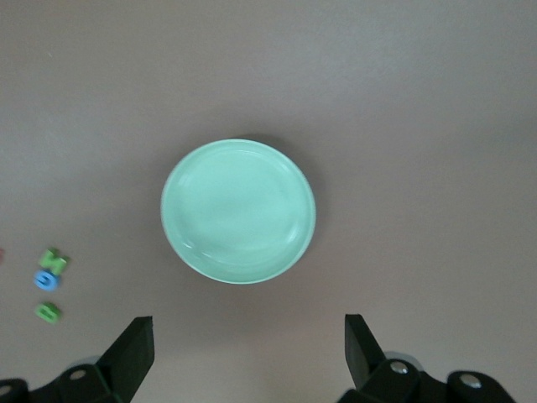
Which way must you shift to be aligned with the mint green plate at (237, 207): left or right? left
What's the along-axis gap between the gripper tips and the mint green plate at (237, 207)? approx. 28 cm
